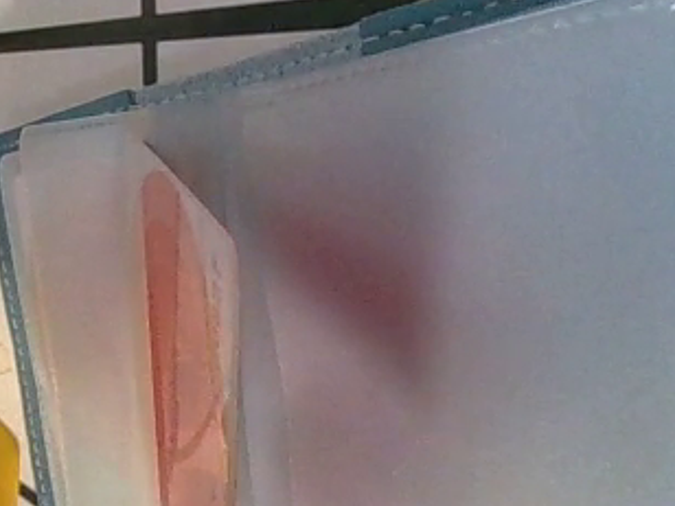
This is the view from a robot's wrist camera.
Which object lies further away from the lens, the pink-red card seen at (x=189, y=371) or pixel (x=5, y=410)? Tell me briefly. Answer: Depth comparison of the pink-red card seen at (x=189, y=371) and pixel (x=5, y=410): the farther is pixel (x=5, y=410).
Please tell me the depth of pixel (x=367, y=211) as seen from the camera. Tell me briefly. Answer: The distance between the lens and pixel (x=367, y=211) is 10.7 cm.
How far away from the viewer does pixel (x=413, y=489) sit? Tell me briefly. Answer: The camera sees pixel (x=413, y=489) at a depth of 10.7 cm.
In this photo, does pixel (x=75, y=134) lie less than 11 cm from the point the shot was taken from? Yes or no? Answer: no
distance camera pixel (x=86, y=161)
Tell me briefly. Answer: Along the camera's viewing axis, pixel (x=86, y=161) is 14.8 cm out.
